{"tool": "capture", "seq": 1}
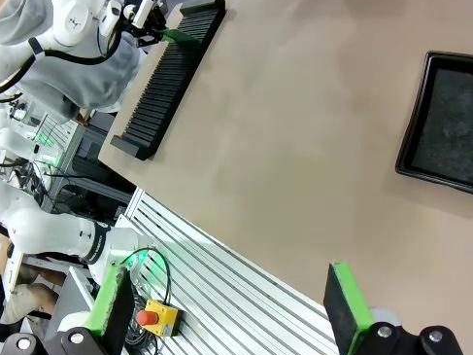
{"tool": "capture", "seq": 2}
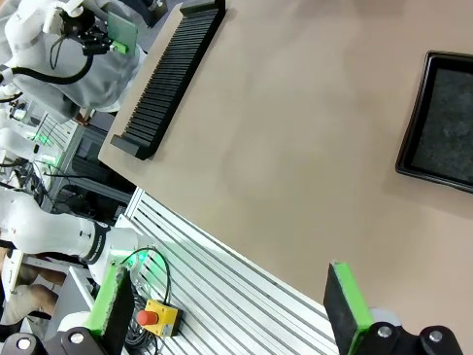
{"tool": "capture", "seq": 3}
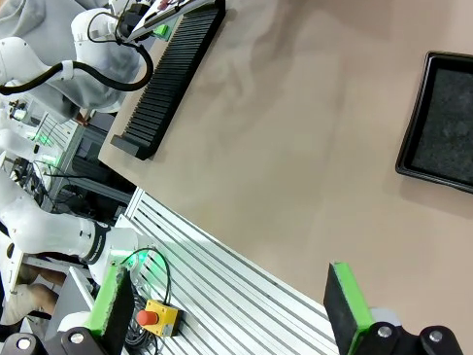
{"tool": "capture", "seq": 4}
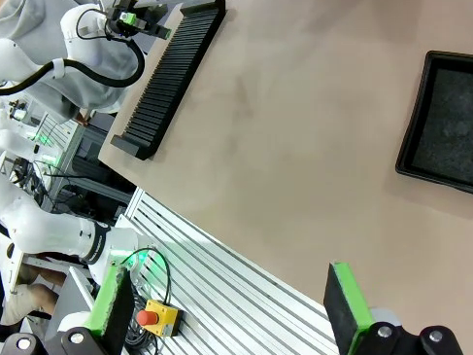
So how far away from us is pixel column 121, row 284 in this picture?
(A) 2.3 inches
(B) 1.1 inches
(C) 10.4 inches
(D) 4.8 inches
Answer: D
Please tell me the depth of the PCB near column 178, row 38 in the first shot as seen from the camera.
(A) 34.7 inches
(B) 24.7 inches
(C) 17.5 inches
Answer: A
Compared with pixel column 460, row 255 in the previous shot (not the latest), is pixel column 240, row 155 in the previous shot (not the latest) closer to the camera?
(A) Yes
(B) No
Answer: B
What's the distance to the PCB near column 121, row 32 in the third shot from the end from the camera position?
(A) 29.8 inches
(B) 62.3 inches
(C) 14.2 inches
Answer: A
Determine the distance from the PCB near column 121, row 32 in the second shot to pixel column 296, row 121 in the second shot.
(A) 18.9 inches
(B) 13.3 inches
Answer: A
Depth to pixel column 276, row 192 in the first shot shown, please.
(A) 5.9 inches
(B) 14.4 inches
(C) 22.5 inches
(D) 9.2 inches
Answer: C
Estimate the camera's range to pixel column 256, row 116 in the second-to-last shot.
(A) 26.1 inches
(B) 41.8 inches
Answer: A
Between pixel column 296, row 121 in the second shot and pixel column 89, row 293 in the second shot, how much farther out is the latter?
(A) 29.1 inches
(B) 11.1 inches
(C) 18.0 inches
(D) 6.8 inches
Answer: C
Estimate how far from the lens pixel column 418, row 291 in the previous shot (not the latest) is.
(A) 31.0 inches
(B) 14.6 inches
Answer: B
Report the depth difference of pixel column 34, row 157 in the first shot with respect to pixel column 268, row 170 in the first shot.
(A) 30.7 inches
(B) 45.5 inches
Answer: B
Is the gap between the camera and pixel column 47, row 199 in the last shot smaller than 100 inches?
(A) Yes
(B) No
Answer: A
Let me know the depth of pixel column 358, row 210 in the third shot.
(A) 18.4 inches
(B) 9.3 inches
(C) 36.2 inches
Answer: A
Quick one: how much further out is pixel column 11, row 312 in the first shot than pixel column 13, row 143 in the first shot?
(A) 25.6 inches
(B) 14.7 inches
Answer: B
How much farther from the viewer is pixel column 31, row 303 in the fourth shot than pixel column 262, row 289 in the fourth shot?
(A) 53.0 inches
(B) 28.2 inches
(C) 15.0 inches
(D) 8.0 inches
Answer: A
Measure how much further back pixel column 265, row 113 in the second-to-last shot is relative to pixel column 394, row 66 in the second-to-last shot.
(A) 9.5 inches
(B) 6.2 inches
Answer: B
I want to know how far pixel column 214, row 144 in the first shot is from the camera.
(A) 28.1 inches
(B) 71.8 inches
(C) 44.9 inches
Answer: A
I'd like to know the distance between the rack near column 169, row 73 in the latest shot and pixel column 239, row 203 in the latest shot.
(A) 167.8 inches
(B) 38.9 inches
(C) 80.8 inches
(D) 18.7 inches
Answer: D
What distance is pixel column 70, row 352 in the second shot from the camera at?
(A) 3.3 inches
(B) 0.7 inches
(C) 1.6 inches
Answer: A
